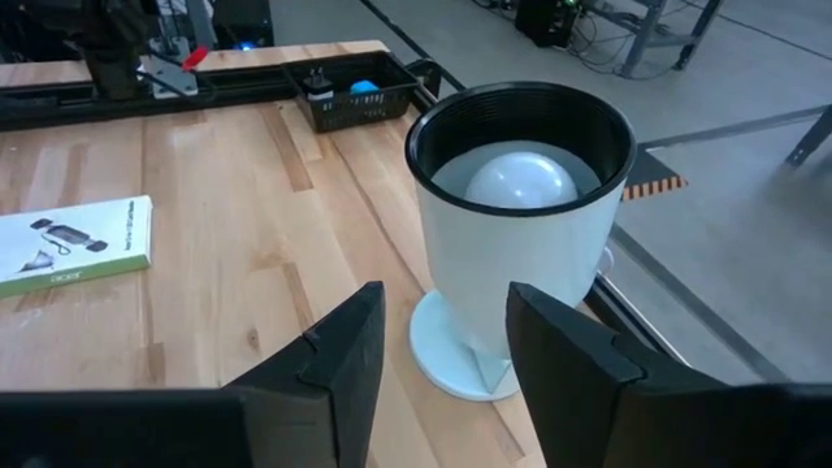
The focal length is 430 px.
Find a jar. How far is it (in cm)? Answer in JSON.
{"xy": [521, 234], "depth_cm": 17.9}
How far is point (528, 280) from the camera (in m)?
0.202
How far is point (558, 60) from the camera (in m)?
3.038
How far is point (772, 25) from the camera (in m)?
3.573
